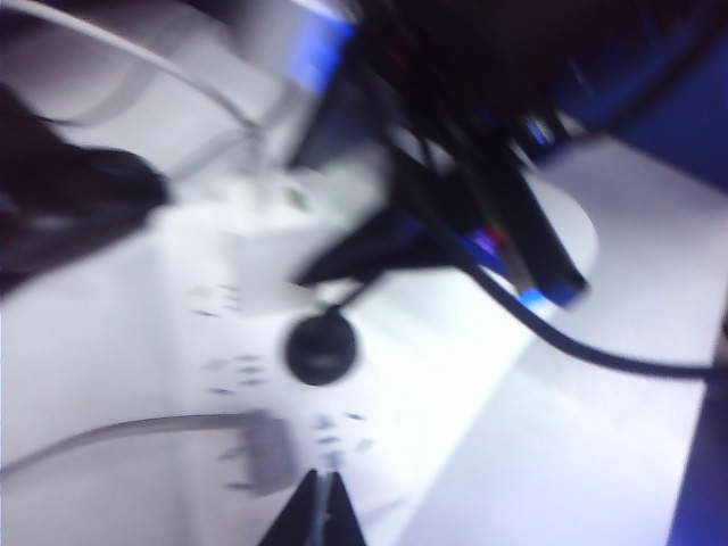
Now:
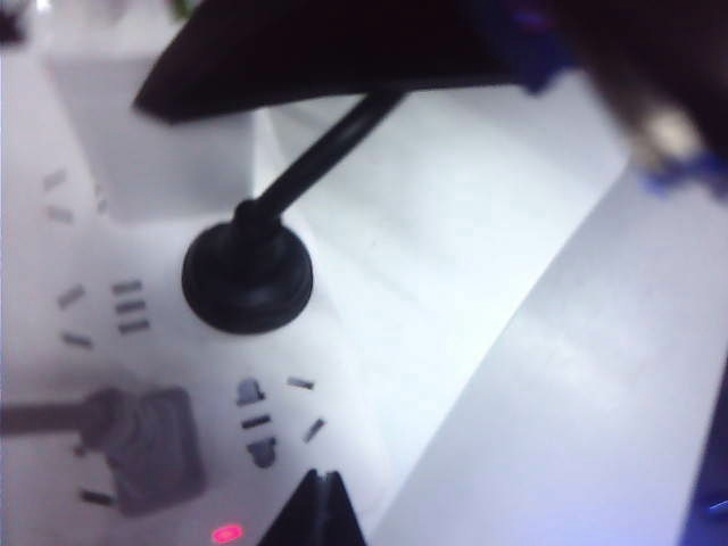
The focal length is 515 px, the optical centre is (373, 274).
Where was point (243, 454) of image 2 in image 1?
[318, 460]
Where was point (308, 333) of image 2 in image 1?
[358, 386]
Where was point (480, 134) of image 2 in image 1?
hidden
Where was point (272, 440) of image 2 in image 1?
[335, 452]
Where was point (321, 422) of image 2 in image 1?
[367, 441]
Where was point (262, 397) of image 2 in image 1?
[330, 425]
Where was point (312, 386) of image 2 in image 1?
[360, 418]
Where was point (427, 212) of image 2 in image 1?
[441, 303]
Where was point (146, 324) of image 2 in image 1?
[260, 379]
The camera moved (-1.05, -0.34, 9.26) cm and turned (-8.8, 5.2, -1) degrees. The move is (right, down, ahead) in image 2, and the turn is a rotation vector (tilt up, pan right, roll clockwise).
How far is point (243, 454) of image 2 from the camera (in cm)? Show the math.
In image 1: (318, 460)
Lens distortion: small
Without the rotation = (318, 460) rotated by (8.8, -5.2, 1) degrees = (271, 375)
Shift in y = 375 - 454 = -79 px
Pixels from centre = 375 - 274 = 101 px
Depth = (focal length × move down - pixels from centre × move ahead) / shift = (515 × (-0.34) - 101 × 9.26) / (-79) = (-175.1 - 935.26) / (-79) = -1110.36 / (-79) = 14.1 cm
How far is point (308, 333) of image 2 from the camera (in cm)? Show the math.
In image 1: (358, 386)
Lens distortion: small
Without the rotation = (358, 386) rotated by (8.8, -5.2, 1) degrees = (310, 305)
Shift in y = 305 - 333 = -28 px
Pixels from centre = 305 - 274 = 31 px
Depth = (focal length × move down - pixels from centre × move ahead) / shift = (515 × (-0.34) - 31 × 9.26) / (-28) = (-175.1 - 287.06) / (-28) = -462.16 / (-28) = 16.5 cm
